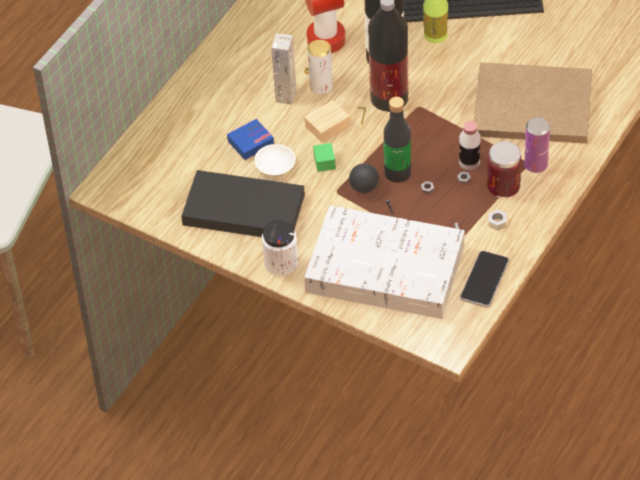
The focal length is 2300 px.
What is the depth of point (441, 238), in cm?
493.5
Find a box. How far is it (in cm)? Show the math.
Pixel: (532, 98)
Edges: (476, 99), (589, 106)
Span in pixels = √((589 − 476)² + (106 − 99)²) = 113 px
Real span ≈ 25.4 cm
Distance = focal length × real span ÷ span in pixels = 2300 × 25.4 ÷ 113 = 517.0 cm
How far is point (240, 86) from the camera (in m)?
5.312
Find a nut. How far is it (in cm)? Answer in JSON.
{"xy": [497, 216], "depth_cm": 502.6}
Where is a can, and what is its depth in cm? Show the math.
Pixel: (537, 145)
Edges: (525, 144), (548, 145)
Span in pixels = √((548 − 525)² + (145 − 144)²) = 23 px
Real span ≈ 5.2 cm
Distance = focal length × real span ÷ span in pixels = 2300 × 5.2 ÷ 23 = 520.0 cm
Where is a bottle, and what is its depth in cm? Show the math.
Pixel: (397, 144)
Edges: (383, 140), (410, 140)
Span in pixels = 410 − 383 = 27 px
Real span ≈ 5.9 cm
Distance = focal length × real span ÷ span in pixels = 2300 × 5.9 ÷ 27 = 502.6 cm
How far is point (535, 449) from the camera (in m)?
5.630
